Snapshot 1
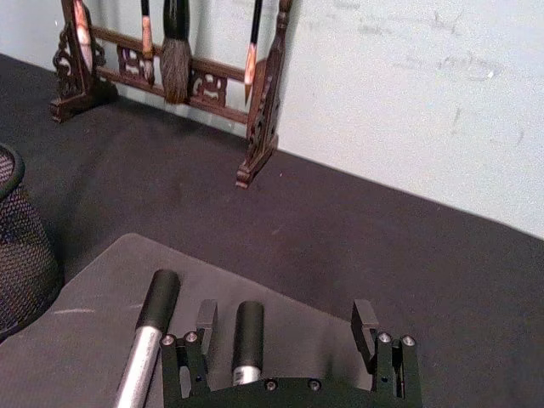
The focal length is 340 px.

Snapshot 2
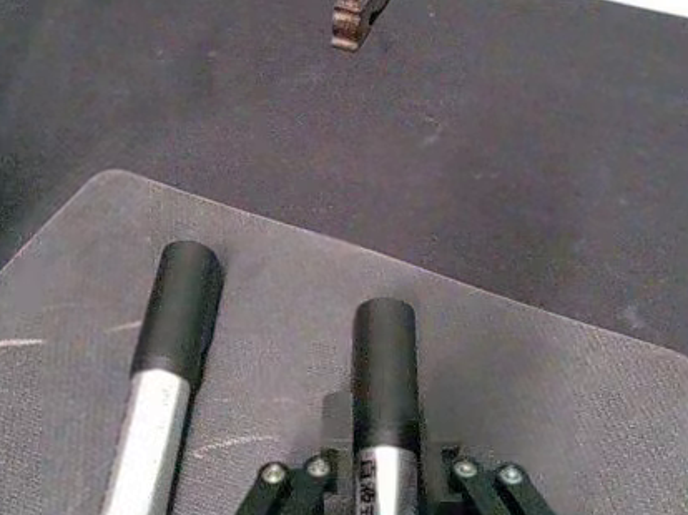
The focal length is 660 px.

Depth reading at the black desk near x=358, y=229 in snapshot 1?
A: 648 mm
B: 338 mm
B

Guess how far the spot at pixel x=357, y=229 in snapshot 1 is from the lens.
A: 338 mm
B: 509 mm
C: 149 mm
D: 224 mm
A

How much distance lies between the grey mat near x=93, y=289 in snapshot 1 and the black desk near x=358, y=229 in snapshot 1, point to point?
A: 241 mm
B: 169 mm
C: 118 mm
A

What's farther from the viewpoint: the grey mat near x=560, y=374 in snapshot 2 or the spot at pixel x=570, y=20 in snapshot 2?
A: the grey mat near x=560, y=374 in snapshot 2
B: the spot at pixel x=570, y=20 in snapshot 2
B

